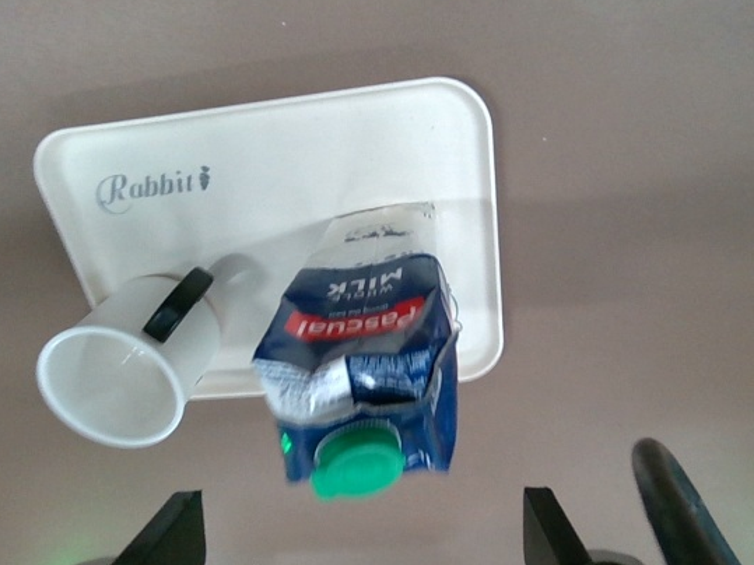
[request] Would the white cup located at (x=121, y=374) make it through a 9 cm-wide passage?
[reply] No.
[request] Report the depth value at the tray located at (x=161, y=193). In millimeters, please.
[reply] Around 374 mm.
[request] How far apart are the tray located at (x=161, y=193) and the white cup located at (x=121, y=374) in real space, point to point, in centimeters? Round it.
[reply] Around 13 cm.
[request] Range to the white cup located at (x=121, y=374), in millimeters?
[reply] Around 391 mm.
